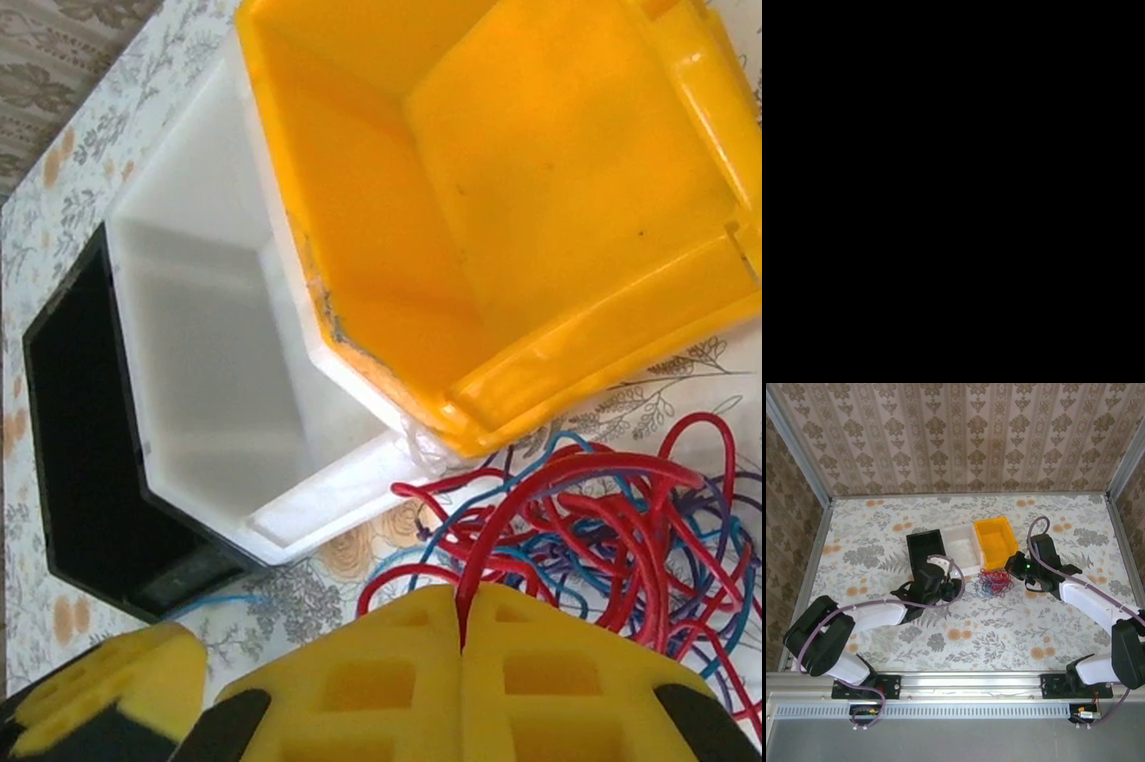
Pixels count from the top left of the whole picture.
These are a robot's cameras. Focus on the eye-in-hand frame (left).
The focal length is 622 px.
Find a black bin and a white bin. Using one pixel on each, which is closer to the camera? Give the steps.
Black bin: at (84, 494), depth ≈ 33.5 cm
White bin: at (212, 366), depth ≈ 28.8 cm
Depths: 28.8 < 33.5
Answer: white bin
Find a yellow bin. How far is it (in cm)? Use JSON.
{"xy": [527, 208], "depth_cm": 23.3}
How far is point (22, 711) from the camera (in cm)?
22.5
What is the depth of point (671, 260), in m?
0.154
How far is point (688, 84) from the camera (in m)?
0.135
